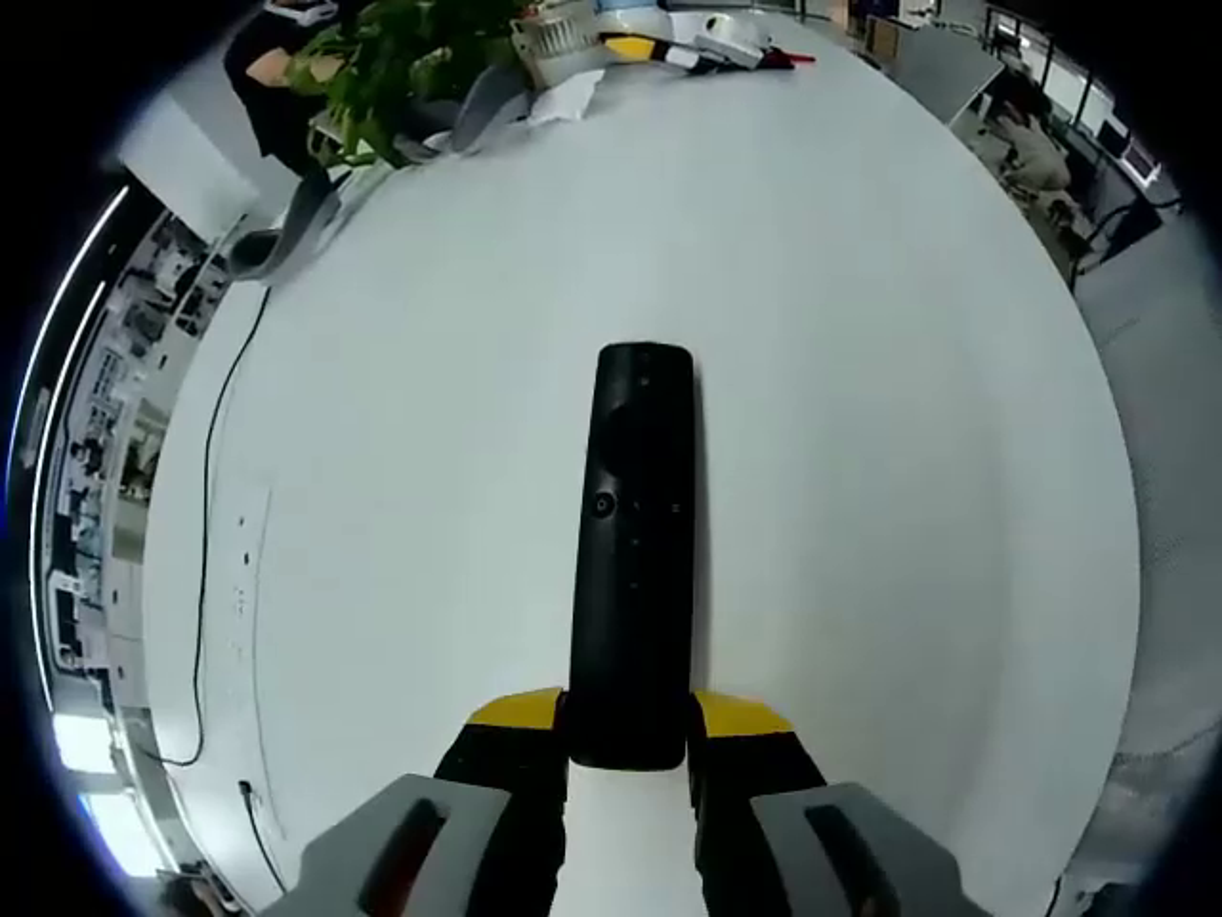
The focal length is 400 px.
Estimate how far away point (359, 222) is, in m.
0.276
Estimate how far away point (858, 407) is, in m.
0.146
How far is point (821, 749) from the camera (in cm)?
11.5
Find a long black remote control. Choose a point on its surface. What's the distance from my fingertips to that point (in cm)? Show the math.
Where the fingertips would meet: pixel (623, 643), depth: about 12.4 cm
Long black remote control: pixel (631, 663), depth: about 10.7 cm
Forward = object depth - fingertip depth = 10.7 - 12.4 = -1.7 cm
Right of the fingertips: about 0.3 cm
Down from the fingertips: about -0.1 cm
Total distance = sqrt(forward^2 + right^2 + down^2) = sqrt((-1.7)^2 + 0.3^2 + (-0.1)^2) = 1.7 cm
